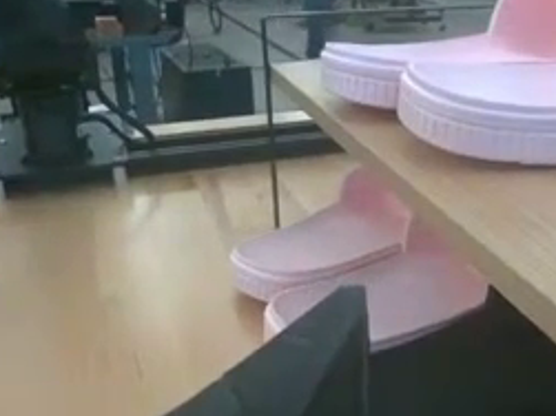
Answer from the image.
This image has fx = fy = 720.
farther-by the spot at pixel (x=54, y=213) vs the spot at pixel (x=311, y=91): 24 cm
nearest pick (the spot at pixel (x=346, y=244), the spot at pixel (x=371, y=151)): The spot at pixel (x=371, y=151)
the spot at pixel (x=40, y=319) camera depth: 50 cm
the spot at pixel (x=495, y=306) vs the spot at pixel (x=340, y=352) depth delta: 33 cm
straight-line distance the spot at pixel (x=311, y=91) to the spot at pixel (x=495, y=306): 17 cm
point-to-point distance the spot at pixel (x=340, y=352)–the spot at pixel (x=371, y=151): 25 cm
